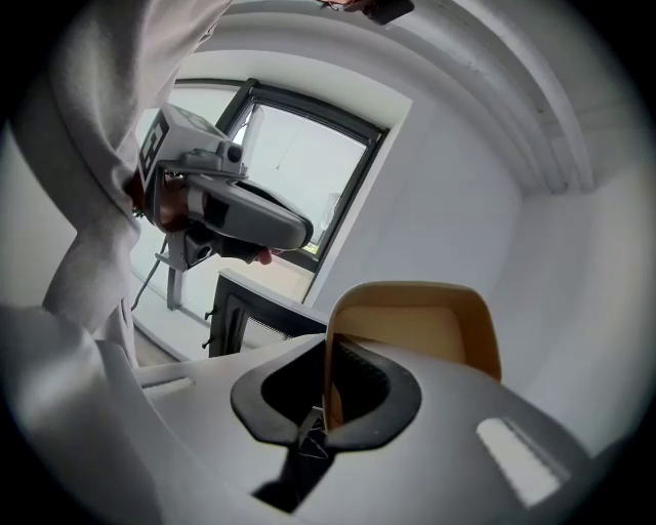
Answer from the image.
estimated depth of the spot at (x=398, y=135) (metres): 0.472
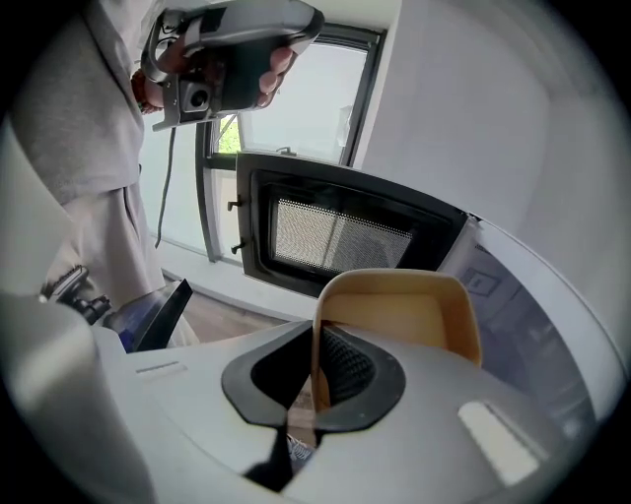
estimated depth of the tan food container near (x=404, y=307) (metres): 0.131
